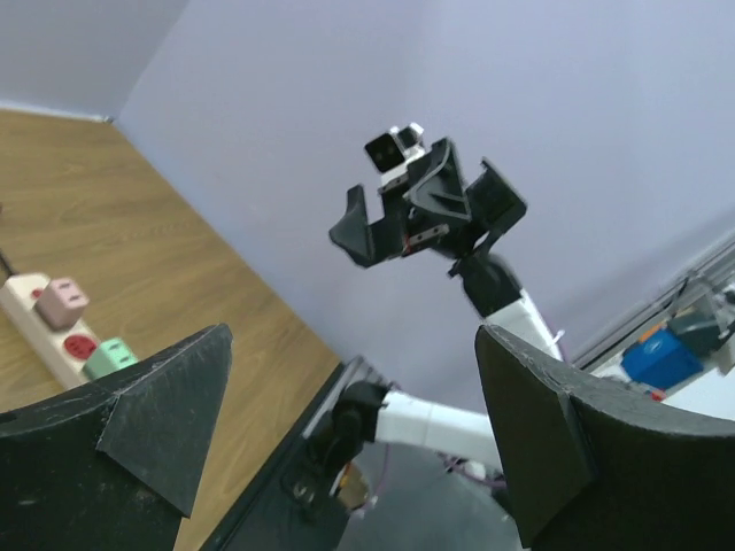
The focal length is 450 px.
width (the pink plug at 62,303) (inches) = 2
the green plug at 113,356 range from camera (inches) = 18
Euclidean distance the outlet at 62,350 to the green plug at 113,356 (inches) = 3
